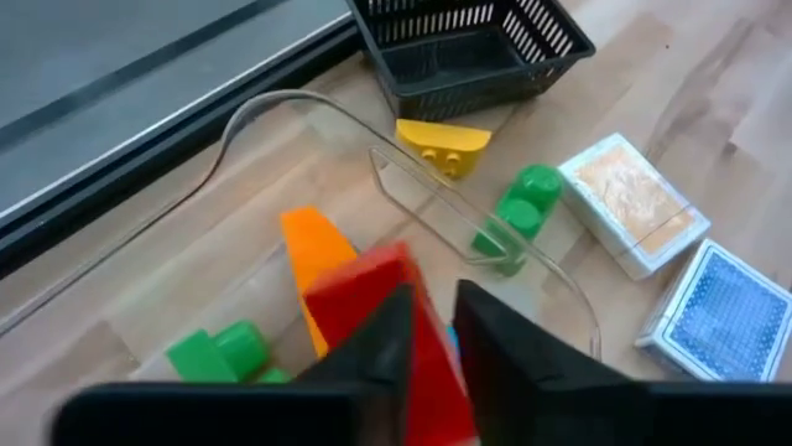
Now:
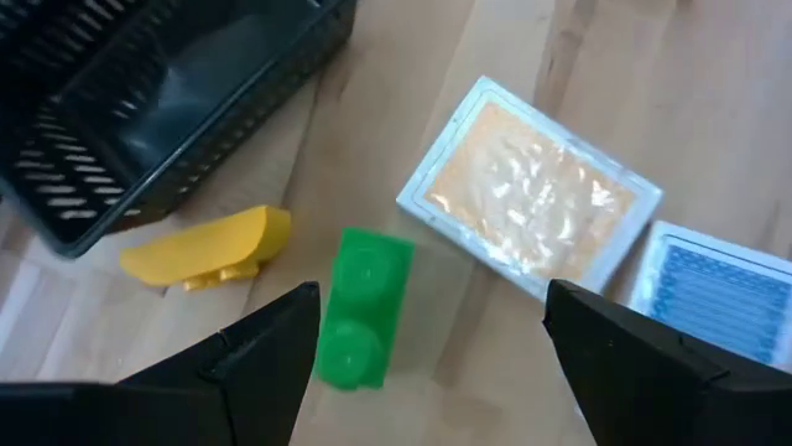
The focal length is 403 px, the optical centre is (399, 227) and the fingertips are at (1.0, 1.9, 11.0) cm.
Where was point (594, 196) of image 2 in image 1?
[670, 210]
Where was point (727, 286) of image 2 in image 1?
[746, 287]
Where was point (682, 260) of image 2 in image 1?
[720, 263]
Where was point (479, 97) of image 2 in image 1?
[613, 141]
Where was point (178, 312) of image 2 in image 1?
[384, 185]
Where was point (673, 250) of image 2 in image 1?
[715, 255]
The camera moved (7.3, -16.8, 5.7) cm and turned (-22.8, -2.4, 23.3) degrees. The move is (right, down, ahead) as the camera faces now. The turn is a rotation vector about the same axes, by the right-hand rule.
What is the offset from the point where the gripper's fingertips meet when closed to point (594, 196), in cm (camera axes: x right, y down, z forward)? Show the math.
Match in image 1: (670, 210)
Lens distortion: small
Without the rotation = (670, 210) rotated by (22.8, 2.4, -23.3) degrees = (673, -101)
Disparity in y = -101 - 196 = -297 px
Pixels from centre = -101 - 227 = -328 px
Depth = (focal length * move down - pixels from centre * move ahead) / disparity = (403 * (-16.8) - (-328) * 5.7) / (-297) = (-6770.4 - (-1869.6)) / (-297) = -4900.8 / (-297) = 16.5 cm
Right of the camera = (x - centre x) * depth / focal length = (594 - 399) * 16.5 / 403 = 8.0 cm
Down from the camera = (y - centre y) * depth / focal length = (196 - 227) * 16.5 / 403 = -1.3 cm
From the fingertips = (right, down, depth) - fingertips = (8.0, -1.3, 16.5) - (1.0, 1.9, 11.0) = (7.0, -3.2, 5.5) cm
Is that point where the fingertips would close? no
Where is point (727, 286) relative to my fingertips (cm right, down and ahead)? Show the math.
Match in image 1: (746, 287)
Lens distortion: small
Without the rotation = (746, 287) rotated by (22.8, 2.4, -23.3) degrees = (772, -42)
Disparity in y = -42 - 286 = -328 px
Pixels from centre = -42 - 227 = -269 px
Depth = (focal length * move down - pixels from centre * move ahead) / disparity = (403 * (-16.8) - (-269) * 5.7) / (-328) = (-6770.4 - (-1533.3)) / (-328) = -5237.1 / (-328) = 16.0 cm
Right of the camera ~ 13.2 cm
Down from the camera ~ 2.4 cm
From the fingertips = (right, down, depth) - fingertips = (13.2, 2.4, 16.0) - (1.0, 1.9, 11.0) = (12.2, 0.5, 5.0) cm
Is that point where the fingertips would close? no
